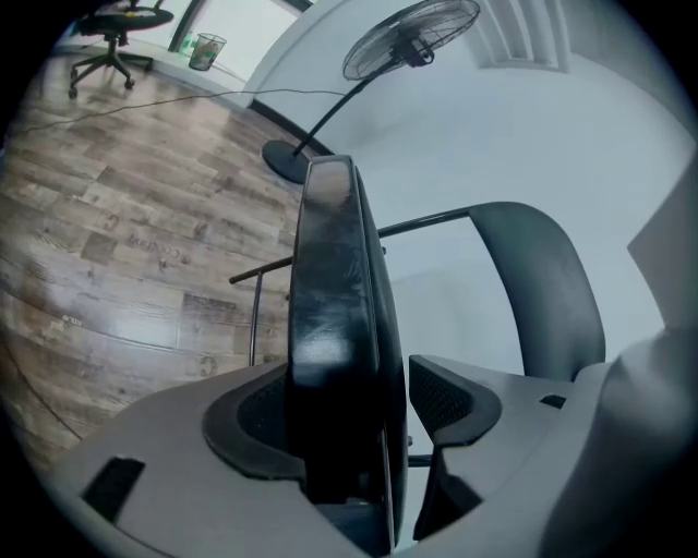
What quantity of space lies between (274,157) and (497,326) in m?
1.386

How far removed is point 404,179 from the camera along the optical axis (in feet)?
2.580

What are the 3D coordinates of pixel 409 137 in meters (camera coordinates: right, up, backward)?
(0.362, 0.886, -0.828)

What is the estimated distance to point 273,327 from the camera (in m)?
0.624

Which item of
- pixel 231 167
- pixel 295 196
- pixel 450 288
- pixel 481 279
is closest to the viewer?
pixel 481 279

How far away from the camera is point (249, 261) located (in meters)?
0.628

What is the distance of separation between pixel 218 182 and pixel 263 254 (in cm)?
42.3

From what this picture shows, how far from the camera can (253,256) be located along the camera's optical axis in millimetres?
648

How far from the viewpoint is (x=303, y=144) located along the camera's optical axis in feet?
2.888

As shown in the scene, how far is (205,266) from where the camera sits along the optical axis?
1.601 feet

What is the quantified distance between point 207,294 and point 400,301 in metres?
0.726

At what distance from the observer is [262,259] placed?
677 millimetres

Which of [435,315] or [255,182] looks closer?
[435,315]

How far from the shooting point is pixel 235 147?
0.678m

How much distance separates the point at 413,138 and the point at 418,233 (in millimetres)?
689

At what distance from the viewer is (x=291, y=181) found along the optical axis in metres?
0.941

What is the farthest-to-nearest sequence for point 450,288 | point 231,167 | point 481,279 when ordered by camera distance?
point 231,167 → point 450,288 → point 481,279

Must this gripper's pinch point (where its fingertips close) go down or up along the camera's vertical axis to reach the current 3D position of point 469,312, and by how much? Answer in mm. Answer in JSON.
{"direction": "down", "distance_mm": 59}

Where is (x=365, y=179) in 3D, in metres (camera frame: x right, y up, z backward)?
(0.091, 0.660, -1.008)

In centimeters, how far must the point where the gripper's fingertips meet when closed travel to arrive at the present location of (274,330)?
63.0

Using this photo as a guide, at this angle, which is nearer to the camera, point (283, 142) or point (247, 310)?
point (247, 310)

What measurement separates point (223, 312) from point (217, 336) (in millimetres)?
87

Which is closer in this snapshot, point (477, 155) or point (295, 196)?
point (477, 155)

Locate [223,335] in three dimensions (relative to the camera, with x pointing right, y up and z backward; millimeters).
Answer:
(-450, -201, -473)

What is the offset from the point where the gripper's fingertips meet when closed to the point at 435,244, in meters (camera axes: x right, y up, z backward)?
(0.318, 0.182, -0.489)

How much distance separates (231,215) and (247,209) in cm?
8.7

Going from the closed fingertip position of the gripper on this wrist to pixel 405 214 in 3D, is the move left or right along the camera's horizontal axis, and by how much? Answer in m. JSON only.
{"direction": "right", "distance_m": 0.242}
